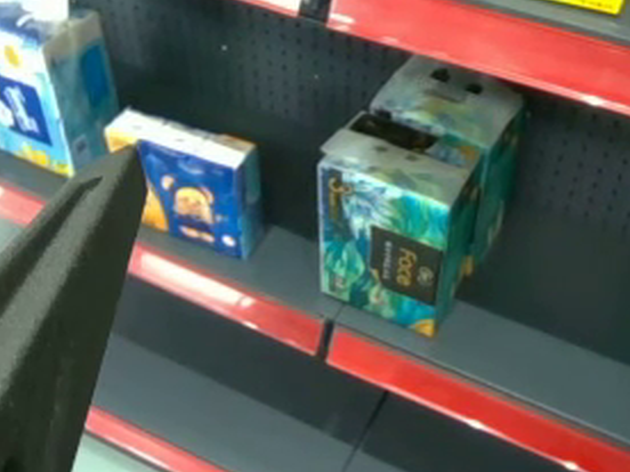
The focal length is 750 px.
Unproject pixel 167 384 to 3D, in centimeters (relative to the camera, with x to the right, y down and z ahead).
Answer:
(-21.0, 21.7, 112.7)

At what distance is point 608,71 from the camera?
448 mm

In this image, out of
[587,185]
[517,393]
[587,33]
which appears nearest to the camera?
[587,33]

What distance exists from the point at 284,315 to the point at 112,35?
529 millimetres

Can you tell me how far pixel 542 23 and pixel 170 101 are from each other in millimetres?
672

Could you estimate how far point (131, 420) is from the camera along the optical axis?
1078 mm

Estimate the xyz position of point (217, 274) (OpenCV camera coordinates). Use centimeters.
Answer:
(-10.0, 4.2, 82.0)

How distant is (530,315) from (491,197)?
0.137 m

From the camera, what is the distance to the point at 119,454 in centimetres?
116.6

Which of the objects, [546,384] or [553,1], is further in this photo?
[546,384]

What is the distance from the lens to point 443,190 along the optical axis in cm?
65.1

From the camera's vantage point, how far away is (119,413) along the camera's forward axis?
1086 millimetres

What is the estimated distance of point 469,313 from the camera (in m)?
0.794

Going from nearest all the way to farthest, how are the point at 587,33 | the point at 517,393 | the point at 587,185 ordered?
the point at 587,33, the point at 517,393, the point at 587,185

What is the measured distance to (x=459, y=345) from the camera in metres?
0.762

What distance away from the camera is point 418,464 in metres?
1.054

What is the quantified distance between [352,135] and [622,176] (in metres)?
0.348

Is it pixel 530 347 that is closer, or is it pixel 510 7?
pixel 510 7

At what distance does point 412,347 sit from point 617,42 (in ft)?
1.317

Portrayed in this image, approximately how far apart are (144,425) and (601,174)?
69.9 centimetres

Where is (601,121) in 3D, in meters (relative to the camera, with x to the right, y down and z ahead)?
(0.322, -0.127, 0.803)

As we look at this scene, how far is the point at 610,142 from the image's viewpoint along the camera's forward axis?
81.2 centimetres

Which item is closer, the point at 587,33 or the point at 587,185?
the point at 587,33
